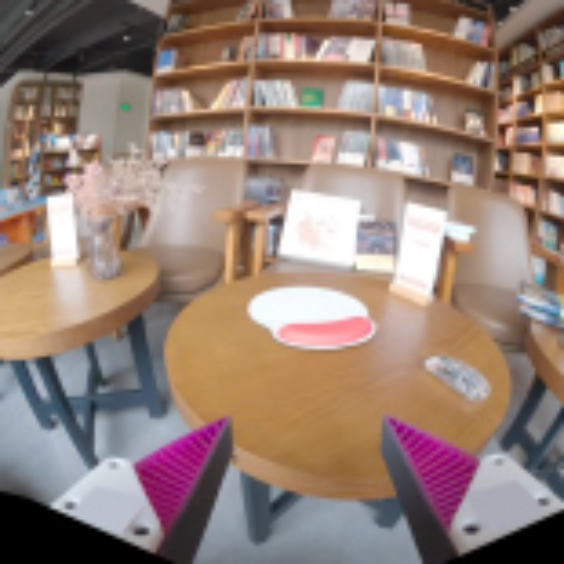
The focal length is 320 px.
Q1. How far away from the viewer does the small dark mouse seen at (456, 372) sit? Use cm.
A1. approximately 41.7 cm

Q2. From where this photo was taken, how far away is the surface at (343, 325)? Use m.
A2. approximately 0.538 m

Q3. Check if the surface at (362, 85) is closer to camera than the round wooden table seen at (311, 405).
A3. no

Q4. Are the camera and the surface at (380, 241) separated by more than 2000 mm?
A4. no

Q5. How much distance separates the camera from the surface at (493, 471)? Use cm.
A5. approximately 7.7 cm

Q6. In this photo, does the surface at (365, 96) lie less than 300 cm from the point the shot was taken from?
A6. yes

